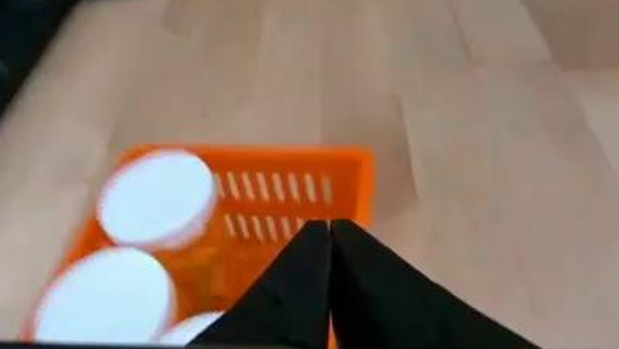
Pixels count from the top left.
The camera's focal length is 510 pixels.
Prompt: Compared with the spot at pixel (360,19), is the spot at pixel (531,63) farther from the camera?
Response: Nope

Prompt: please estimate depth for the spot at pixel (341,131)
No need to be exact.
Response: Seen from the camera, the spot at pixel (341,131) lies at a depth of 30cm.

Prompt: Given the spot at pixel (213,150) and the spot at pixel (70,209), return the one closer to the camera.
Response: Between the spot at pixel (70,209) and the spot at pixel (213,150), the nearer to the camera turns out to be the spot at pixel (213,150).

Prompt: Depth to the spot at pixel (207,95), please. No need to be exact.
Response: The spot at pixel (207,95) appears at a camera distance of 34cm.

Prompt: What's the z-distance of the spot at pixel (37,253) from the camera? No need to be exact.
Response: Measured from the camera, the spot at pixel (37,253) is 27cm away.

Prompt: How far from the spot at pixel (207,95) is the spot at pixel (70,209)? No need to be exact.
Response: The distance of the spot at pixel (70,209) from the spot at pixel (207,95) is about 12cm.

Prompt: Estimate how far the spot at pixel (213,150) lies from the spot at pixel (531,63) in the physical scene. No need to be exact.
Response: Straight-line distance, the spot at pixel (531,63) to the spot at pixel (213,150): 21cm.

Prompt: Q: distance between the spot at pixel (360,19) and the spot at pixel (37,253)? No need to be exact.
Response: The actual distance between the spot at pixel (360,19) and the spot at pixel (37,253) is close to 27cm.

